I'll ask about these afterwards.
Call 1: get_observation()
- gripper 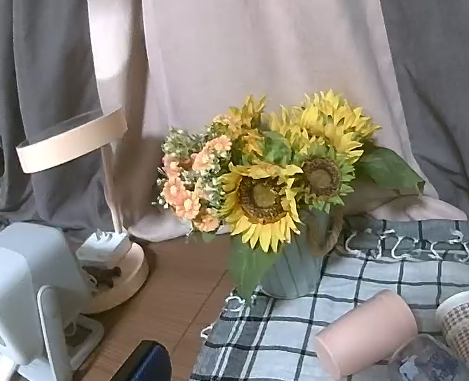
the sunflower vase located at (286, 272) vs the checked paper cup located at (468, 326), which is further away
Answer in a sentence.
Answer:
The farther one is the sunflower vase.
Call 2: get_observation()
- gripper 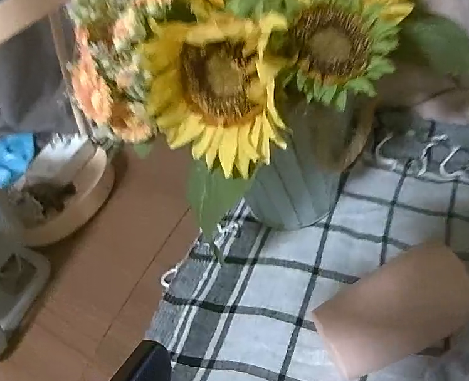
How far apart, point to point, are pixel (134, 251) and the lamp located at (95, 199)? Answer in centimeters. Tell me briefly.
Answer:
Around 10.7 centimeters, point to point.
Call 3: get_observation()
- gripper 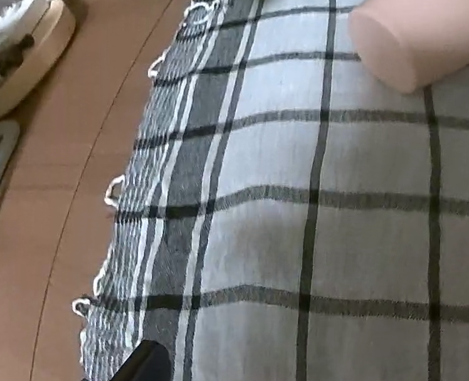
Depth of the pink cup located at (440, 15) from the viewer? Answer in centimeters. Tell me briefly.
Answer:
Estimated at 16.2 centimeters.
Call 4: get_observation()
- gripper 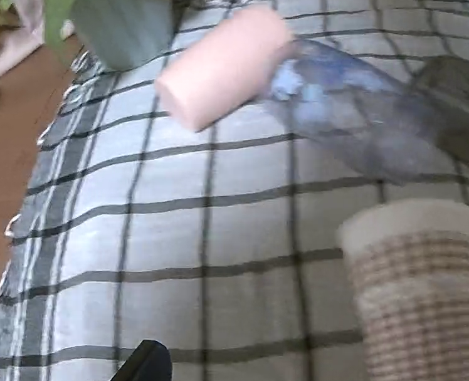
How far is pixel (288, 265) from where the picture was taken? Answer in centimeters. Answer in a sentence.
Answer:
I'd say 22.9 centimeters.
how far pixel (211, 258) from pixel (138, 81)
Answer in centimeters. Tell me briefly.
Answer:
Looks like 23.8 centimeters.
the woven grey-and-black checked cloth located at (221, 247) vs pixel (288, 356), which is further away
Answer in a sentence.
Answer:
I think the woven grey-and-black checked cloth located at (221, 247).
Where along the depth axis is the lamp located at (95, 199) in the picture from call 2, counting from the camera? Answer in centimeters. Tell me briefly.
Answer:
About 47.6 centimeters.
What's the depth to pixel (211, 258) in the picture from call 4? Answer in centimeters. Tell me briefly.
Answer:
Somewhere near 24.4 centimeters.
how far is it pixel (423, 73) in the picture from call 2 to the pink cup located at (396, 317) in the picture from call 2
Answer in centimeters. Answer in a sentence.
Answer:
My estimate is 28.3 centimeters.
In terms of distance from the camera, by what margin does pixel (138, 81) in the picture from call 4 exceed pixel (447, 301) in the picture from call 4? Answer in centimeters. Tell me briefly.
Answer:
About 25.7 centimeters.
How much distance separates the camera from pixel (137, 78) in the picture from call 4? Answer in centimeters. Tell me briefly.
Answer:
39.9 centimeters, roughly.
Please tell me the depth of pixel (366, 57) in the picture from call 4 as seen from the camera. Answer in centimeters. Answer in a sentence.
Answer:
Its depth is about 34.4 centimeters.
